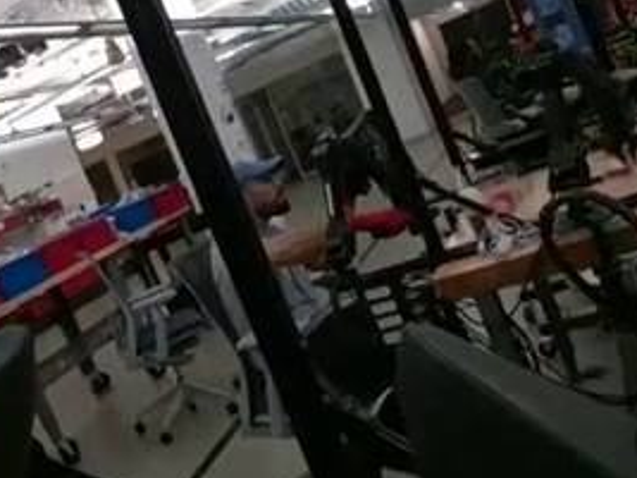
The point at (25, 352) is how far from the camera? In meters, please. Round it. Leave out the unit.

0.1

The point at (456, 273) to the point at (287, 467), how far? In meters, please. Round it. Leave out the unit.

1.6

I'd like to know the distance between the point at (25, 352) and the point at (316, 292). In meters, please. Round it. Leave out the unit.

2.3

